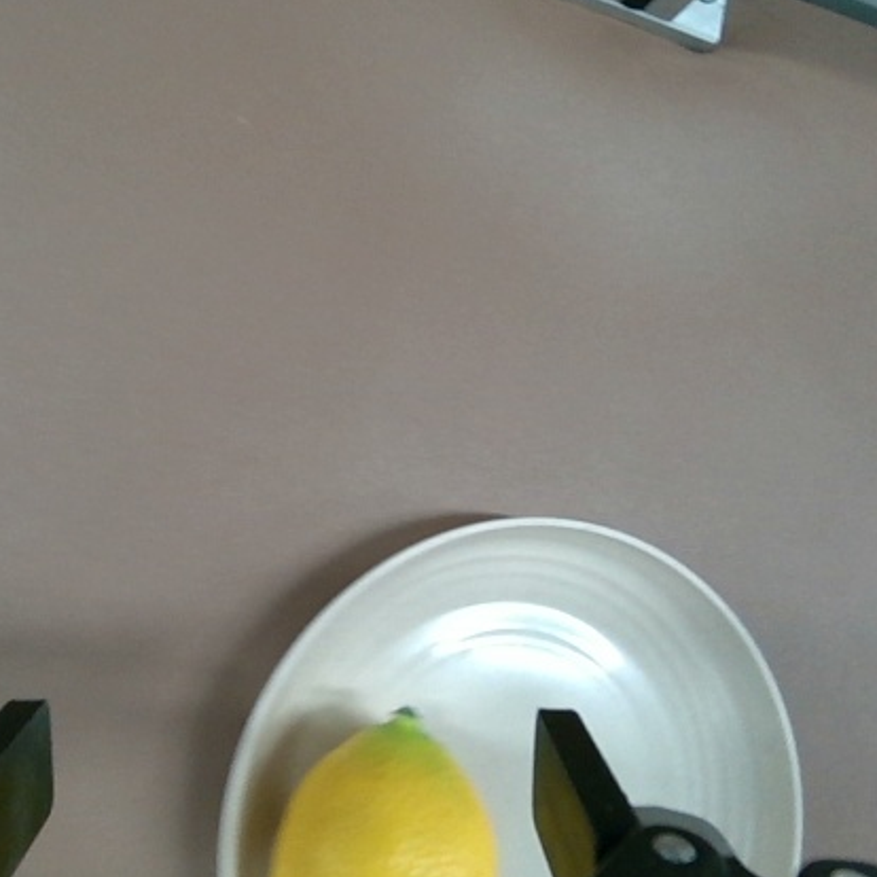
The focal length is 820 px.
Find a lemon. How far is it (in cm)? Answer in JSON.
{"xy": [384, 852], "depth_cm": 21.9}
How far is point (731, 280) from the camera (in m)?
0.32
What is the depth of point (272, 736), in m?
0.25
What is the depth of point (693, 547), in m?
0.31
